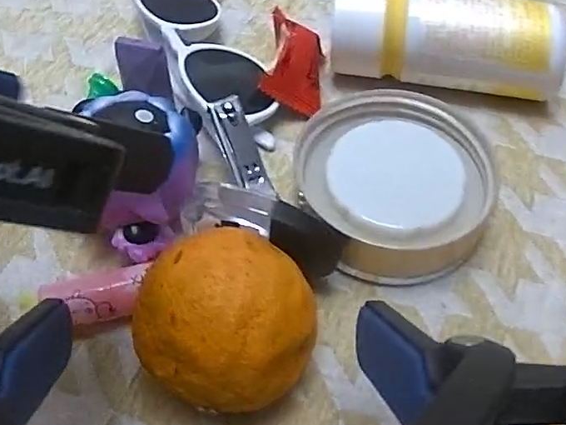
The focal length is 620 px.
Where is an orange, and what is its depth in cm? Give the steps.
Position in the image: (227, 310)
Opposite edges: (149, 271), (303, 370)
Span in pixels = √((303 − 149)² + (370 − 271)²) = 183 px
True span ≈ 5.1 cm
Depth = focal length × true span / span in pixels = 620 × 5.1 / 183 = 17.3 cm
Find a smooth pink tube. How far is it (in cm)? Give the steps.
Position in the image: (102, 295)
Opposite edges: (93, 271), (103, 322)
Span in pixels = √((103 − 93)² + (322 − 271)²) = 52 px
True span ≈ 1.8 cm
Depth = focal length × true span / span in pixels = 620 × 1.8 / 52 = 21.5 cm
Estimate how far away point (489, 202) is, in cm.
20.3
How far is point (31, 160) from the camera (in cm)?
11.8
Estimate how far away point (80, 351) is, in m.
0.20
